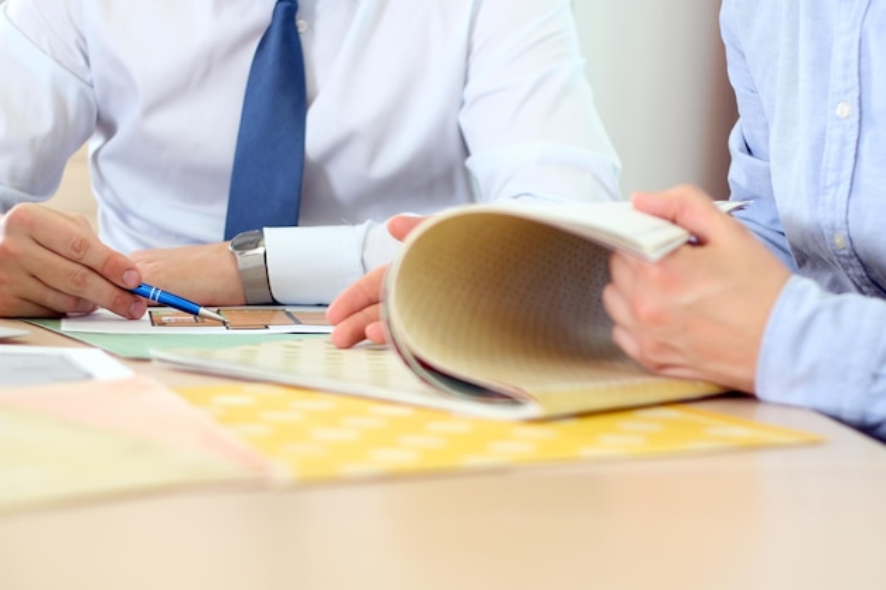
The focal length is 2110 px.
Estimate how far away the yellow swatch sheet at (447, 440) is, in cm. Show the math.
Endpoints: (193, 404), (818, 436)
Actual size ~ 33.9 cm
Size in the image = sqrt((818 - 193)**2 + (436 - 404)**2) = 626 px
Distance from the camera = focal length * actual size / size in the image = 2110 * 33.9 / 626 = 114.3 cm
